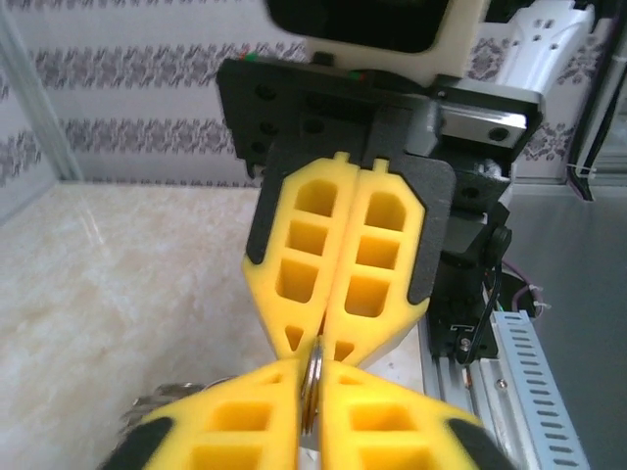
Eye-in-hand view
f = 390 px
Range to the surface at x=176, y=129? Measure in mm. 762 millimeters
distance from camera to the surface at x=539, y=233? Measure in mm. 576 millimeters
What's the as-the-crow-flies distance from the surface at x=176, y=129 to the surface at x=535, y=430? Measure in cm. 73.6 centimeters
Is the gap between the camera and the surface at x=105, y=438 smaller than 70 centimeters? yep
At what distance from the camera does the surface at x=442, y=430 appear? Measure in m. 0.062 meters
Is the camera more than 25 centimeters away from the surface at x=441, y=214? nope
